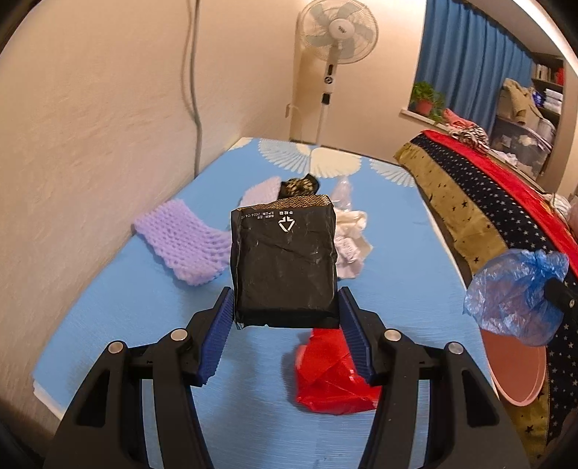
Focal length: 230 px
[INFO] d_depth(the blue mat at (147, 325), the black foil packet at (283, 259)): 4.2 centimeters.
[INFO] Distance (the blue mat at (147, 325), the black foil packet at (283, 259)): 15.1 centimeters.
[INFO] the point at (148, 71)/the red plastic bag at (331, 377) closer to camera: The red plastic bag at (331, 377).
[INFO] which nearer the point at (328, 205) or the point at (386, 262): The point at (328, 205).
